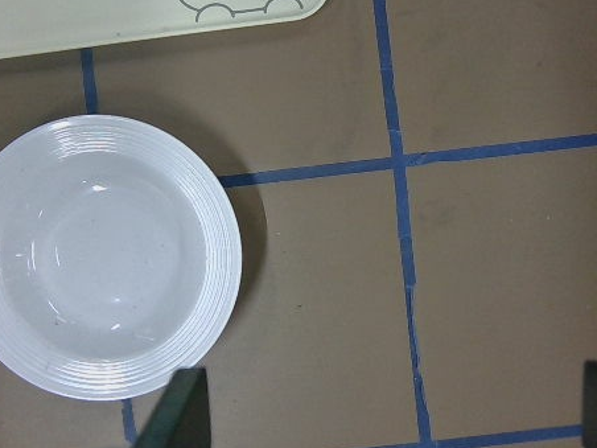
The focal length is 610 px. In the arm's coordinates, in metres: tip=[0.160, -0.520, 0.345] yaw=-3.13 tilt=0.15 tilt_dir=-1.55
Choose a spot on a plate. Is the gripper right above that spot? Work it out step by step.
Plate: pixel (98, 238)
Going straight down, the gripper lands at: (364, 243)
Gap right in the image ≈ -0.216 m
Gap up in the image ≈ 0.011 m
Image right, in the arm's axes = (cos(yaw), sin(yaw)) = (cos(-3.13), sin(-3.13)) = (-1.000, -0.012)
Image up, in the arm's axes = (-sin(yaw), cos(yaw)) = (0.012, -1.000)
Move = gap right × image right + gap up × image up = -0.216 × (-1.000, -0.012) + 0.011 × (0.012, -1.000) = (0.216, -0.008) m
Target = tip + move = (0.160, -0.520) + (0.216, -0.008) = (0.376, -0.528) m
Length of the move = √(0.216² + (-0.008)²) = 0.216 m
Lined up (within 0.02 m)? 0.216 ≥ 0.02, so no
